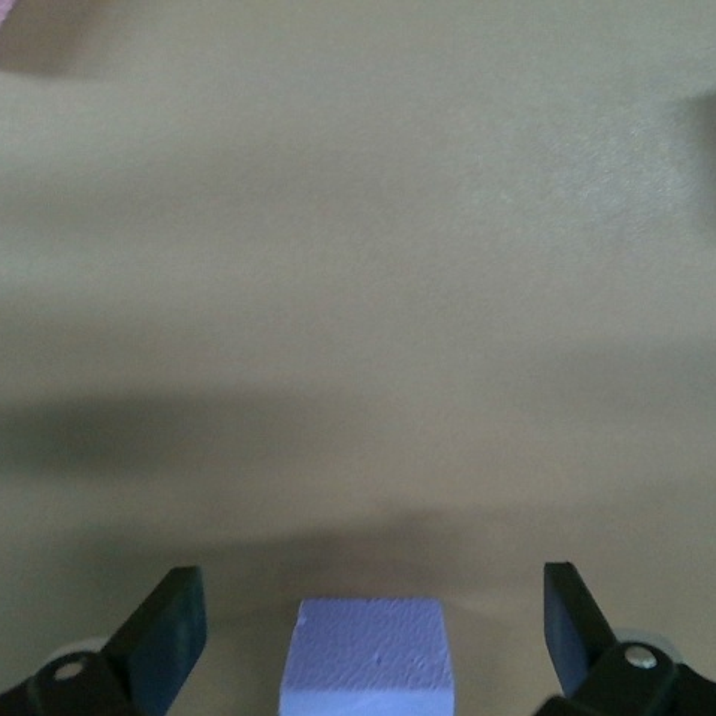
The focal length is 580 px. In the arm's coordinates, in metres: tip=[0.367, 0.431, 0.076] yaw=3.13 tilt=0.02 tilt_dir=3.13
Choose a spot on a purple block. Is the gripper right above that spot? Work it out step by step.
Purple block: pixel (368, 661)
Going straight down, the gripper lands at: (383, 482)
Offset right in the image ≈ -0.006 m
Offset up in the image ≈ -0.054 m
Image right, in the arm's axes = (cos(yaw), sin(yaw)) = (cos(3.13), sin(3.13)) = (-1.000, 0.012)
Image up, in the arm's axes = (-sin(yaw), cos(yaw)) = (-0.012, -1.000)
Move = offset right · image right + offset up · image up = -0.006 · (-1.000, 0.012) + (-0.054) · (-0.012, -1.000) = (0.007, 0.054) m
New position = tip + move = (0.367, 0.431) + (0.007, 0.054) = (0.374, 0.485) m
Distance to move = √(0.007² + 0.054²) = 0.054 m
Lined up (within 0.02 m)? 0.054 ≥ 0.02, so no
